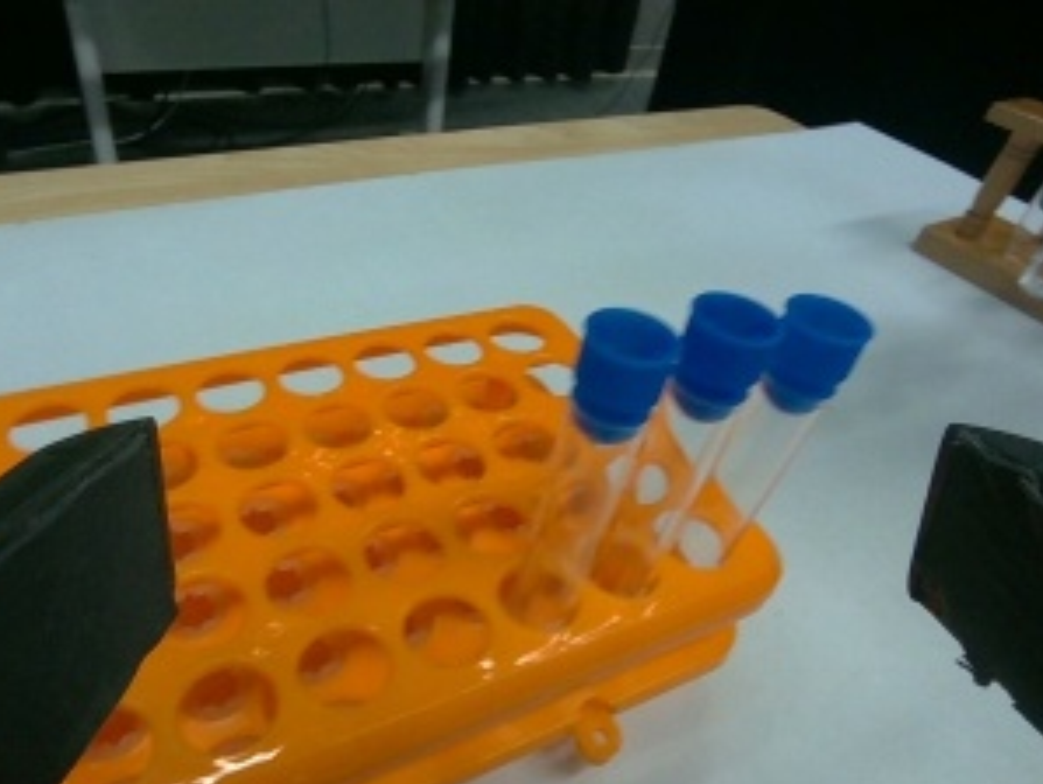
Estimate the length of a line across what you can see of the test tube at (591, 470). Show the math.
Actual size ≈ 1.4 cm
Opposite edges: (550, 458), (623, 481)
Size in pixels = √((623 - 550)² + (481 - 458)²) = 77 px
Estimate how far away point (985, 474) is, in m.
0.075
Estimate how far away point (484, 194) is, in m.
0.427
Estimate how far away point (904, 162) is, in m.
0.550
